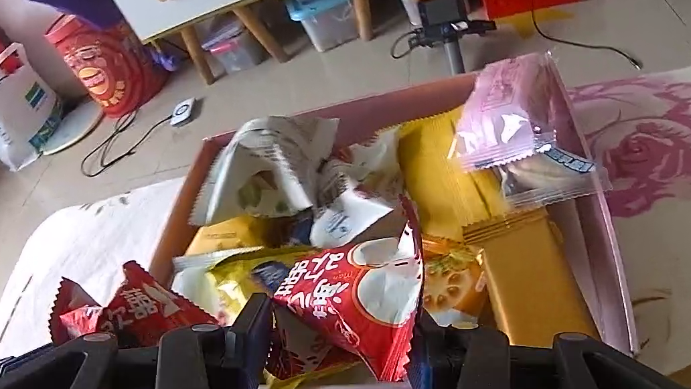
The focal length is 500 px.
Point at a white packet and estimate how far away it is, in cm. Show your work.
Location: (264, 174)
Opposite edges: (258, 119), (269, 217)
Apparent span = sqrt((269 - 258)^2 + (217 - 119)^2) = 99 px
Actual span: about 5.5 cm
Depth = focal length * actual span / apparent span = 500 * 5.5 / 99 = 27.8 cm
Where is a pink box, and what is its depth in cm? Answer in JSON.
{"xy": [584, 219], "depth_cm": 22.4}
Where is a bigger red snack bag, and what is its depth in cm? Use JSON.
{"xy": [357, 294], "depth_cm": 12.2}
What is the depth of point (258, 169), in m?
0.27
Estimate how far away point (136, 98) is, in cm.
136.6
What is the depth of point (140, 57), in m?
1.33
